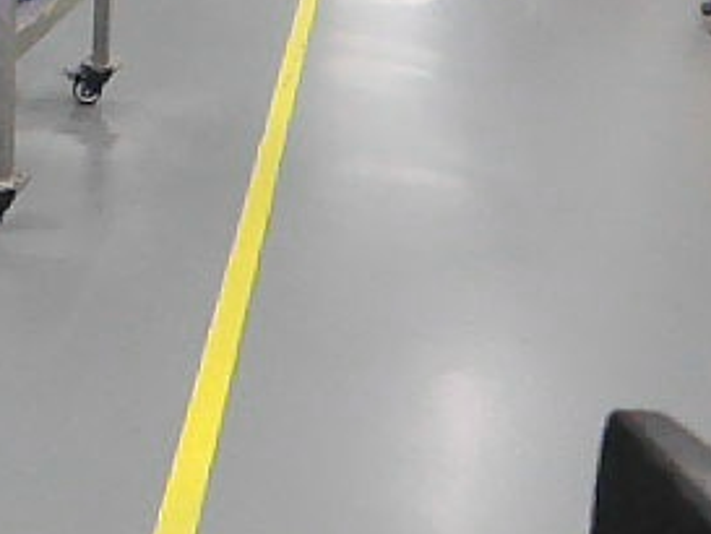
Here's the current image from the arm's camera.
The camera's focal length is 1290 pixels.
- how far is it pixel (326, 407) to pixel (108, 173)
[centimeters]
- 93.9 cm
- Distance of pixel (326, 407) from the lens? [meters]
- 2.034 m
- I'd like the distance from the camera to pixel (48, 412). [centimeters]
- 192.8 cm
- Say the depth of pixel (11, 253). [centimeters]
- 235.5 cm
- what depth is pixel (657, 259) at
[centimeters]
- 267.4 cm
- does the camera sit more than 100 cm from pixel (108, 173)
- yes
